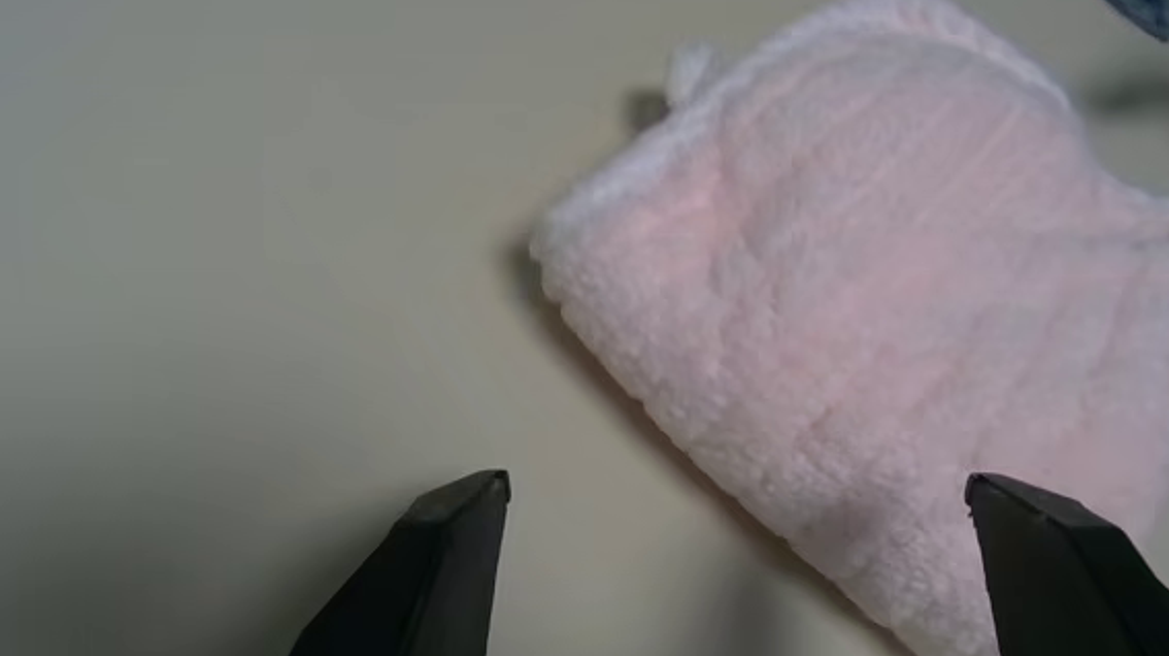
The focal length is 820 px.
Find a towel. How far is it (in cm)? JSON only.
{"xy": [908, 355], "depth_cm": 17.1}
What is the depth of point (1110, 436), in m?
0.18
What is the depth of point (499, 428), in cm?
16.3
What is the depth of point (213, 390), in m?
0.14
